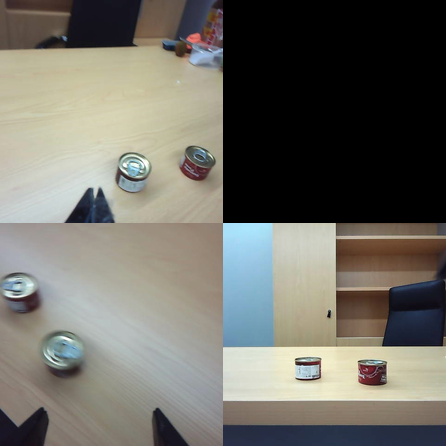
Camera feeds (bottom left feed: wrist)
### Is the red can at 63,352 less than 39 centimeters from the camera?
yes

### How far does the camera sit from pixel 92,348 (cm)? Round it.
Somewhere near 32 centimeters.

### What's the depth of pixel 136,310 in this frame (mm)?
Looks like 365 millimeters.

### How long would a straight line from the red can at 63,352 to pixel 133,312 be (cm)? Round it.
Looks like 15 centimeters.

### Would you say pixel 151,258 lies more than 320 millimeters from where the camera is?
yes

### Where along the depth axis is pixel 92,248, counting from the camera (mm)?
That's 445 millimeters.

